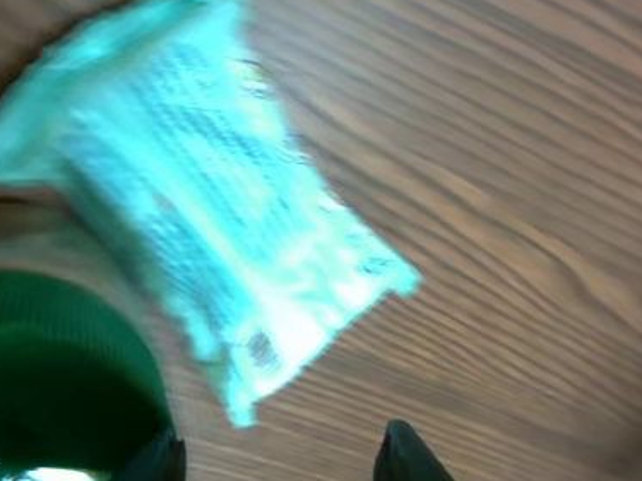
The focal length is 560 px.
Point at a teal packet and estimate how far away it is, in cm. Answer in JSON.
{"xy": [137, 122], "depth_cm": 15.5}
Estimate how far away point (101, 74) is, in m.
0.150
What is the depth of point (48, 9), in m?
0.145
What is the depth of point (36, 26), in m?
0.145
